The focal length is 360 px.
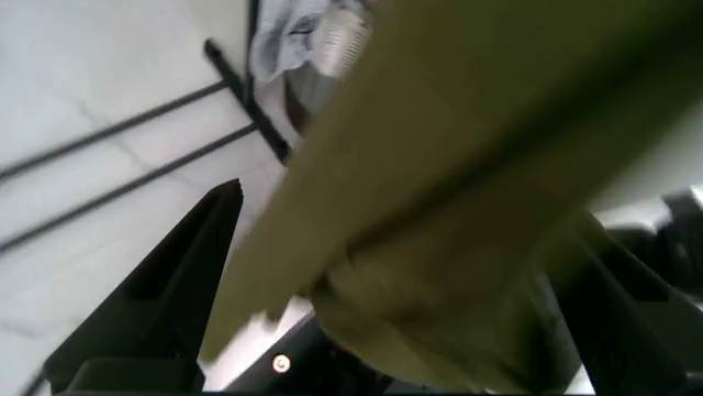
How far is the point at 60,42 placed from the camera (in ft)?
2.832

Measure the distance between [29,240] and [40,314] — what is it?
0.151 m

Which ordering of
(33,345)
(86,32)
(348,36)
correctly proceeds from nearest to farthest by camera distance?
(348,36) → (33,345) → (86,32)

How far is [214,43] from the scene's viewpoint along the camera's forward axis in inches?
37.08

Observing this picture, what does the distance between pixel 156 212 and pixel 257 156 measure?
10.62 inches

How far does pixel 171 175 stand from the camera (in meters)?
0.841

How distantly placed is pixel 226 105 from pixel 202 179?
0.714ft

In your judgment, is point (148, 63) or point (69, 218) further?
point (148, 63)

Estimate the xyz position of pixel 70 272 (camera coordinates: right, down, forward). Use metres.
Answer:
(-0.570, 0.148, 0.721)

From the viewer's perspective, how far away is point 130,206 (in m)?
0.792

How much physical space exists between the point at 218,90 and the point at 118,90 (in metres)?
0.233

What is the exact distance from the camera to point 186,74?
93.5cm

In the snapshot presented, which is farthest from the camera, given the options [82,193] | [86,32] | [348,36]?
[86,32]

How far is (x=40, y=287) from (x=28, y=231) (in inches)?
4.70

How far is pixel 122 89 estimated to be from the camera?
873mm

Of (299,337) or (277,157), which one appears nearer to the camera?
(299,337)

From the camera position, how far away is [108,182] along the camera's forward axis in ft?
2.613

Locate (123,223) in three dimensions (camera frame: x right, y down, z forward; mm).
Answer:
(-496, 53, 778)

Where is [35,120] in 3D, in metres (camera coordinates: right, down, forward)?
(-0.707, -0.178, 0.794)

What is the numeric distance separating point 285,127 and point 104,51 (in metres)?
0.483

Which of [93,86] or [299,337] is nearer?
[299,337]

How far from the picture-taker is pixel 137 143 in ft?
2.757

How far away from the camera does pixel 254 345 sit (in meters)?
0.559
